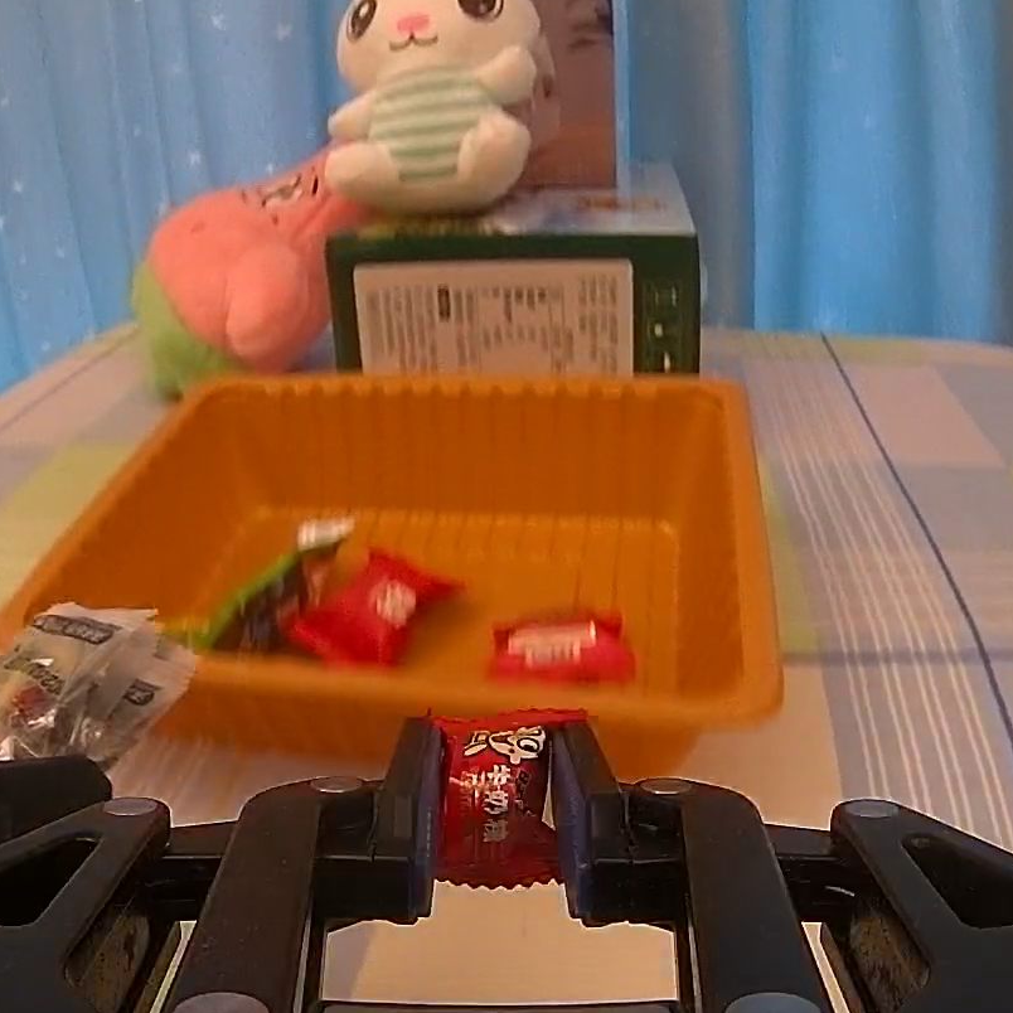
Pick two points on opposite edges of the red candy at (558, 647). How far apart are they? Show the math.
Actual size ≈ 4.8 cm
Edge pixels: (494, 647), (629, 647)
Apparent size = 629 - 494 = 135 px
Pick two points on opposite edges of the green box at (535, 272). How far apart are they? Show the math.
Actual size ≈ 20.3 cm
Edge pixels: (328, 280), (700, 267)
Apparent size = √((700 - 328)² + (280 - 267)²) = 372 px
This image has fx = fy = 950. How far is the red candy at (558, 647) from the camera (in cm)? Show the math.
Depth = focal length · actual size / apparent size = 950 · 4.8 / 135 = 33.8 cm
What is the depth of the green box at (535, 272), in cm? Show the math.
Depth = focal length · actual size / apparent size = 950 · 20.3 / 372 = 51.8 cm
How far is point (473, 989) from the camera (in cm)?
25.2
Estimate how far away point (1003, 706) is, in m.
0.332
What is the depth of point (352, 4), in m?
0.517
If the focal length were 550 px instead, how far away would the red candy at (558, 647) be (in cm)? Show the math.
Depth = focal length · actual size / apparent size = 550 · 4.8 / 135 = 19.6 cm
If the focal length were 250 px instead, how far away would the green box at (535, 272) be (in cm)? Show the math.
Depth = focal length · actual size / apparent size = 250 · 20.3 / 372 = 13.6 cm
